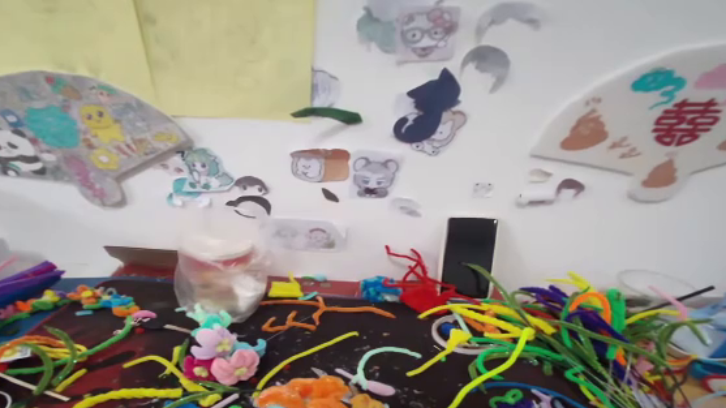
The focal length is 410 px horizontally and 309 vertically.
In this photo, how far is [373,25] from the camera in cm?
52.5

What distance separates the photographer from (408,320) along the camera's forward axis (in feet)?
1.746

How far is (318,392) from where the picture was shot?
21.9 centimetres

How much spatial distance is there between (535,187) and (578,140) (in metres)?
0.085

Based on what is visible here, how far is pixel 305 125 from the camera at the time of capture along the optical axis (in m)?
0.576

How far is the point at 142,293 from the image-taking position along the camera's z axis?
0.559 metres

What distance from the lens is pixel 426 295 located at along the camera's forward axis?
565 millimetres

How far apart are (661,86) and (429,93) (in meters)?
0.260

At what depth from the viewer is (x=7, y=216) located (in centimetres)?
63.7

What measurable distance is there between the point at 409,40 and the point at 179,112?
11.67 inches

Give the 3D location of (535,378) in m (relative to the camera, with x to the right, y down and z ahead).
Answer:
(0.202, 0.267, 0.443)

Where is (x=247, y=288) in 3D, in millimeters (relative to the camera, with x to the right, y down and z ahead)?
(-139, 135, 472)

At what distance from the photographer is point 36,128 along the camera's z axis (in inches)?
22.75

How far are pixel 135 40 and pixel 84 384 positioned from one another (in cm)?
51.8

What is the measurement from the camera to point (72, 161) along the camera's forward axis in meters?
0.598

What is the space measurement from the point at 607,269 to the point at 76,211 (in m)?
0.828

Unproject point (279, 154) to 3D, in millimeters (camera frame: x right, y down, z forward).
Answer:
(-115, -81, 592)
